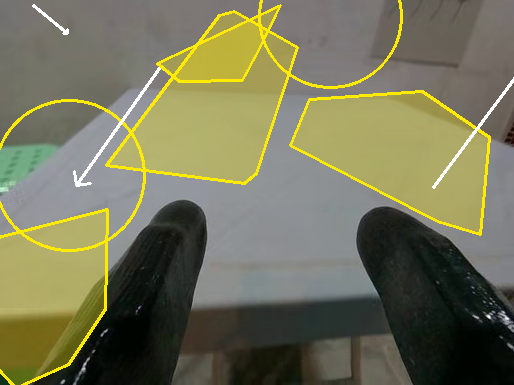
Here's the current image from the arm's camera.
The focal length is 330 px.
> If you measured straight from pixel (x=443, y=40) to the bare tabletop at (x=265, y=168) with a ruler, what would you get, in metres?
0.858
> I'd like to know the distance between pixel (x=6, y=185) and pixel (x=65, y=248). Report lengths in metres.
0.556
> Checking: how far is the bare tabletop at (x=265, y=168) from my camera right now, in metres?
0.411
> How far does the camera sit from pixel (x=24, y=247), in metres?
0.236
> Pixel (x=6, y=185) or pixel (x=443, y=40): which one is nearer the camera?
pixel (x=6, y=185)
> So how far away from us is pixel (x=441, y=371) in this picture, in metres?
0.064
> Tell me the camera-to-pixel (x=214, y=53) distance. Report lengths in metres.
0.878
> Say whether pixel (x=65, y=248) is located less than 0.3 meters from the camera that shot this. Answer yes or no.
Yes.
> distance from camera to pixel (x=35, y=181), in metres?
0.332
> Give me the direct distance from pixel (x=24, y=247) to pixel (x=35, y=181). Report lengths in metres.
0.124
